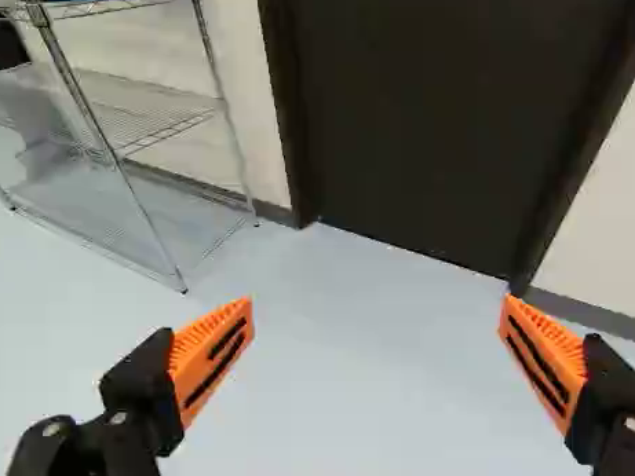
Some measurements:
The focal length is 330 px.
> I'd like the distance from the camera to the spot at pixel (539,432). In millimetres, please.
Roughly 830 millimetres
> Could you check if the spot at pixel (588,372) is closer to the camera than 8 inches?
Yes
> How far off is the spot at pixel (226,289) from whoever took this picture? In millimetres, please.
Roughly 1307 millimetres
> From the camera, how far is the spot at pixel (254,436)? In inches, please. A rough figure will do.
Roughly 36 inches
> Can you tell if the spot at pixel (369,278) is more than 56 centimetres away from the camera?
Yes
